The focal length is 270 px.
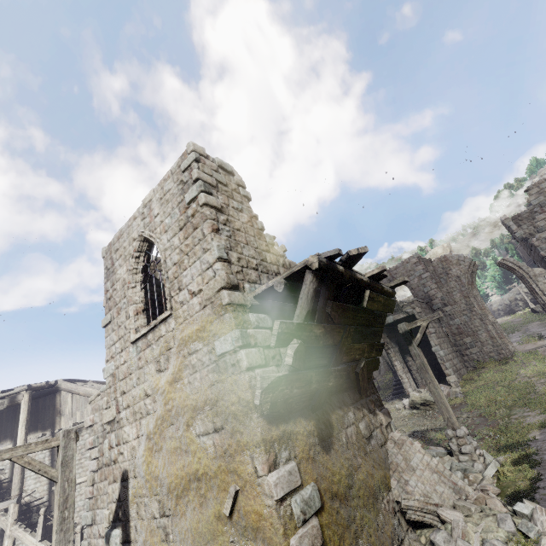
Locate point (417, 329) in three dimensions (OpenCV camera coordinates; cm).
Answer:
(1323, 519, 2497)

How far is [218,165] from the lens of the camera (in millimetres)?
8531

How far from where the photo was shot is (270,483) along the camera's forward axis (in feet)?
14.4

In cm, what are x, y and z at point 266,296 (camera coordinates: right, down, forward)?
(-15, 55, 643)

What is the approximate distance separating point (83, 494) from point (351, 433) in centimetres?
1727

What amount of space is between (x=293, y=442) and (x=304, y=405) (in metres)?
0.83

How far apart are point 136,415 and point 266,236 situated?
20.0ft

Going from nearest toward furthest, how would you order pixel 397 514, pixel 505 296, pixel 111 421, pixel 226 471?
1. pixel 226 471
2. pixel 397 514
3. pixel 111 421
4. pixel 505 296

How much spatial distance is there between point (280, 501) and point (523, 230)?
32.4 meters

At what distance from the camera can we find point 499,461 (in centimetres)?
813

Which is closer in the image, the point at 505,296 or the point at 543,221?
the point at 543,221

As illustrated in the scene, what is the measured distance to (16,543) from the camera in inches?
572

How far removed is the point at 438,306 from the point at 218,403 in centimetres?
2433

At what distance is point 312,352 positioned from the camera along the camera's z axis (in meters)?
5.75

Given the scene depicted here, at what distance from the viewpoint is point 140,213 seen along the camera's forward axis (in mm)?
9289

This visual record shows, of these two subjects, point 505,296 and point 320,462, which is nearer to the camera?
point 320,462

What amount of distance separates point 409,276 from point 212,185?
2373cm

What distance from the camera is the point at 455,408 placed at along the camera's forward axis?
48.6 ft

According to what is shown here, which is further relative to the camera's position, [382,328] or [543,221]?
[543,221]

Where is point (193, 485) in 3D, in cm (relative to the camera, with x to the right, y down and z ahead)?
(-159, 422, 543)

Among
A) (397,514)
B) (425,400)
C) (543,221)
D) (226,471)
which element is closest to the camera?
(226,471)

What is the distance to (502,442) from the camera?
930 cm

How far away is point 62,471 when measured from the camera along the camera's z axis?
5543 millimetres
